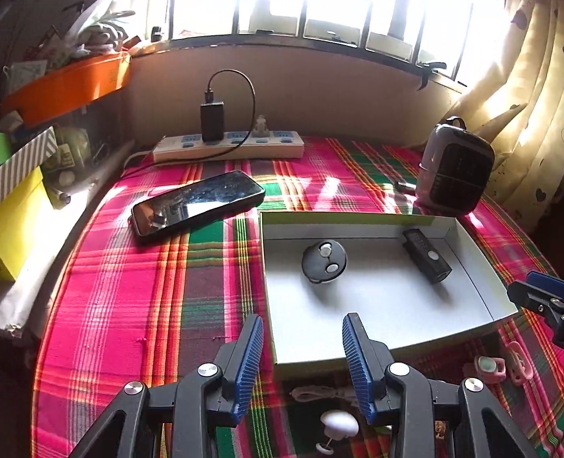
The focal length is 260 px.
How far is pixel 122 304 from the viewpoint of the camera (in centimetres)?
18.9

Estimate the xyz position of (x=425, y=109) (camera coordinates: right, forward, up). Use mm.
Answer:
(355, 526, 316)

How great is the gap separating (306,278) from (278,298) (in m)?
0.033

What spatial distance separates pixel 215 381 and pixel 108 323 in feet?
0.548

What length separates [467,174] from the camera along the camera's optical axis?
0.293m

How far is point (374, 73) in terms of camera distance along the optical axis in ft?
1.563

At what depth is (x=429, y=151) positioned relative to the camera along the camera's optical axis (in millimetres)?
306

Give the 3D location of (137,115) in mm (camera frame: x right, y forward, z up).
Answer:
(-332, 478, 266)

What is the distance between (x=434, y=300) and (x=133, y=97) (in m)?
0.657

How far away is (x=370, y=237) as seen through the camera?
10.74 inches

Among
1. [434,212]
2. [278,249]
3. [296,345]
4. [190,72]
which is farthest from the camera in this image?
[190,72]

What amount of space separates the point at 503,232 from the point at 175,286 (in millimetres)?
512

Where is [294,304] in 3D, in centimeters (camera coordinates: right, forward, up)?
(1.0, 20.3, -6.2)

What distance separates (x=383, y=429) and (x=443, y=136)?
1.136 feet

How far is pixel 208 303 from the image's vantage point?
0.659 ft

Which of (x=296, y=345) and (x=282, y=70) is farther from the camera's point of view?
(x=282, y=70)

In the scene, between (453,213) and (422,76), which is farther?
(422,76)

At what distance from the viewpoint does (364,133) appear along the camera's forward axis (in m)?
0.566

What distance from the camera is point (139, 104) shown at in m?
0.463

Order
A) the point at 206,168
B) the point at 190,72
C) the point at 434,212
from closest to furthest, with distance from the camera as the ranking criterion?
the point at 434,212 < the point at 206,168 < the point at 190,72

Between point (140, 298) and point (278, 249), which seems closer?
point (140, 298)

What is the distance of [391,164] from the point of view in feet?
1.533

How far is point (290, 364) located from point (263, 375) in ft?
0.131
